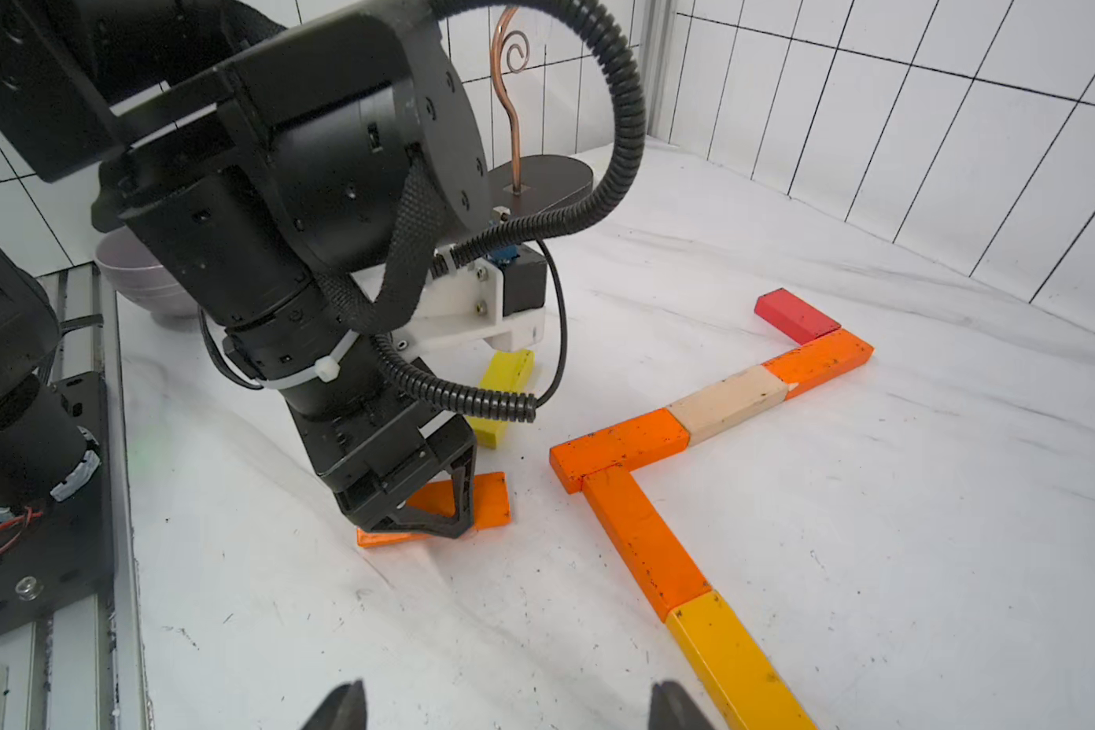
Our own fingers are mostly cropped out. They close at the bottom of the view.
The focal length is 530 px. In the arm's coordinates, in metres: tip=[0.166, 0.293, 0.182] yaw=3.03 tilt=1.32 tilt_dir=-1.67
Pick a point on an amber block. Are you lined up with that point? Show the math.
Amber block: at (757, 706)
Where the gripper would land if lowered straight down: below the picture
Error right in the picture: about 0.108 m
Error up in the picture: about 0.060 m
Picture right, in the arm's axes = (cos(yaw), sin(yaw)) = (cos(3.03), sin(3.03)) = (-0.994, 0.111)
Picture up, in the arm's axes = (-sin(yaw), cos(yaw)) = (-0.111, -0.994)
Move = error right * picture right + error up * picture up = 0.108 * (-0.994, 0.111) + 0.060 * (-0.111, -0.994) = (-0.114, -0.048) m
Target = tip + move = (0.166, 0.293) + (-0.114, -0.048) = (0.052, 0.245) m
Length of the move = sqrt((-0.114)^2 + (-0.048)^2) = 0.124 m
Lined up (within 0.02 m)? 0.124 >= 0.02, so no
